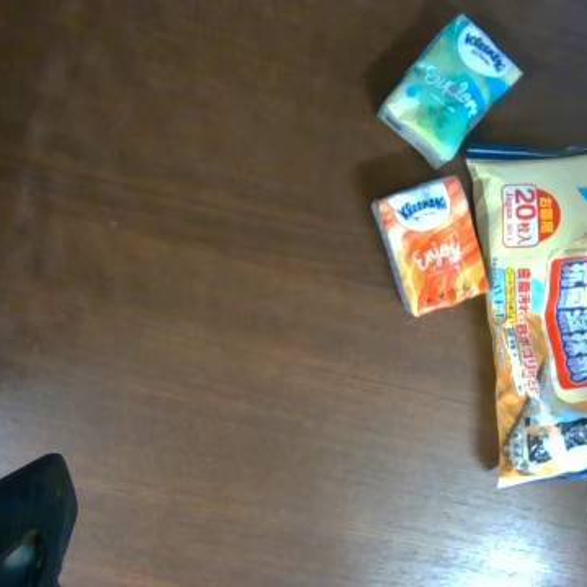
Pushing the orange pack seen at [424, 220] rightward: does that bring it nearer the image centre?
no
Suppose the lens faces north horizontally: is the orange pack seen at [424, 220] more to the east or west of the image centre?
east
